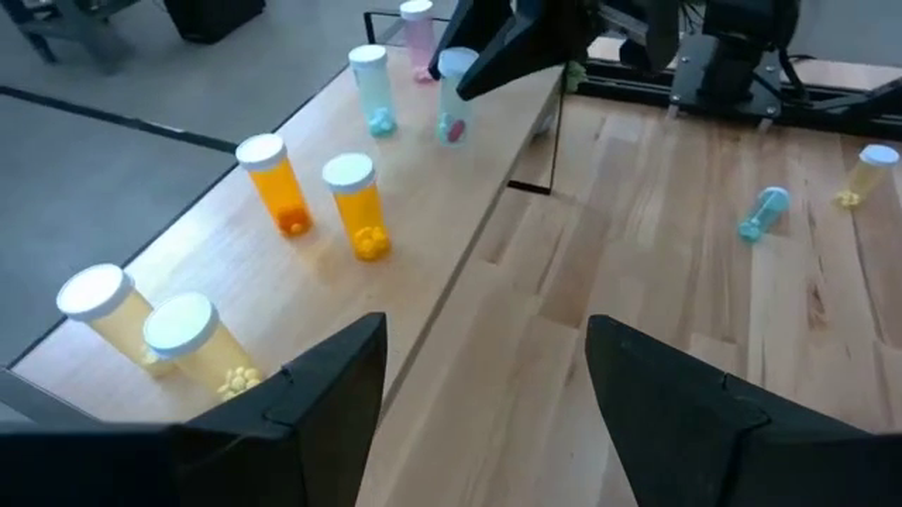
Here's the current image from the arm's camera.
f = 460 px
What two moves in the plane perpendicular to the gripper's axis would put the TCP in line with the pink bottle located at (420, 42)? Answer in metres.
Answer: Left: 0.039 metres and up: 0.095 metres.
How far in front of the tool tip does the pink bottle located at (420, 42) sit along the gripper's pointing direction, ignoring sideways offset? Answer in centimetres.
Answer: 32.7 centimetres.
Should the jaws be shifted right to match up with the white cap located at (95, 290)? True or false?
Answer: False.
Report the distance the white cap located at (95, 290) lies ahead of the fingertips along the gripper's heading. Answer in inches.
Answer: 3.1 inches.
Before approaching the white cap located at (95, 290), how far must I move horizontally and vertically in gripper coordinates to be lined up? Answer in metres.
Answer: Left: 0.163 metres and down: 0.024 metres.
